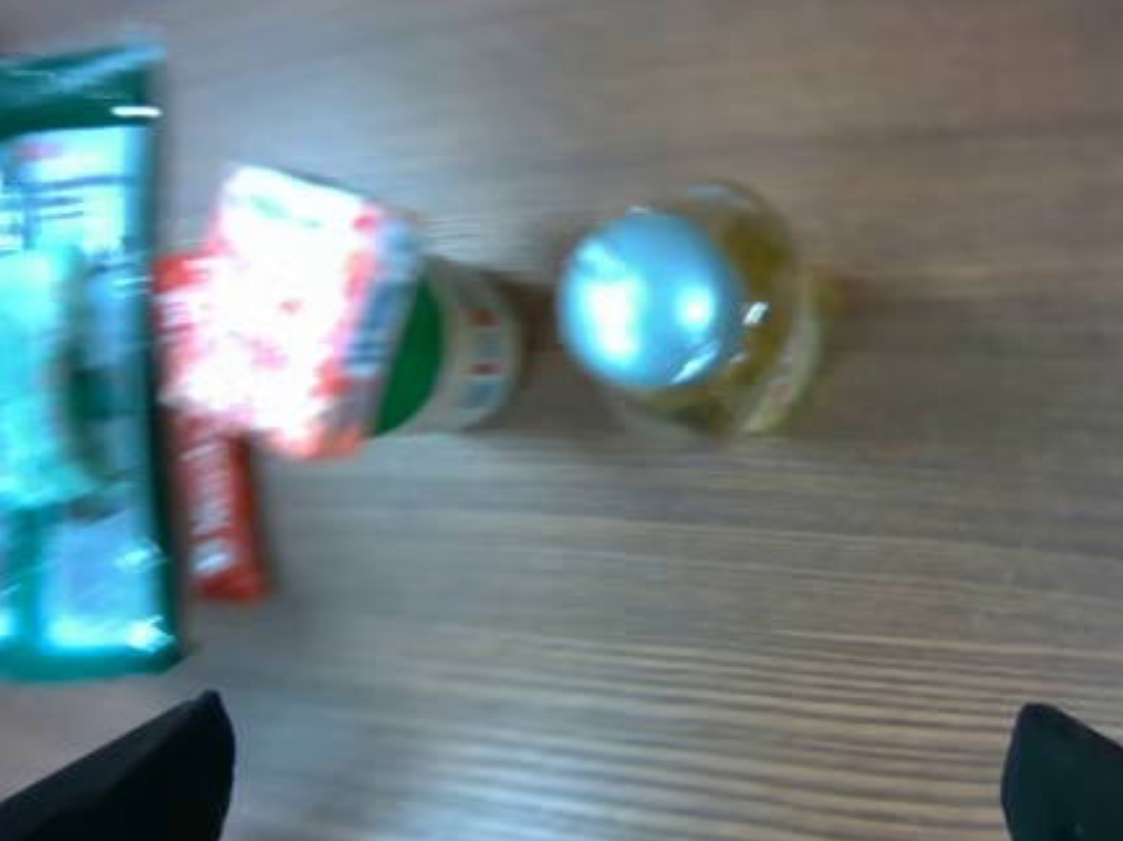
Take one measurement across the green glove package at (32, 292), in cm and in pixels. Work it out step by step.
Physical size ≈ 29.5 cm
Opposite edges: (25, 59), (46, 678)
Size in the image = √((46 − 25)² + (678 − 59)²) = 619 px
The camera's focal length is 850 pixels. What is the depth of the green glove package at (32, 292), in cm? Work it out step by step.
Distance from the camera = focal length × physical size ÷ size in the image = 850 × 29.5 ÷ 619 = 40.5 cm
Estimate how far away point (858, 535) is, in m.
0.297
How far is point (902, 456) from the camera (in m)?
0.292
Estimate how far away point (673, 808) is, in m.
0.322
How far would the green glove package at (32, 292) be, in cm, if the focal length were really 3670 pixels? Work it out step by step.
Distance from the camera = focal length × physical size ÷ size in the image = 3670 × 29.5 ÷ 619 = 174.9 cm
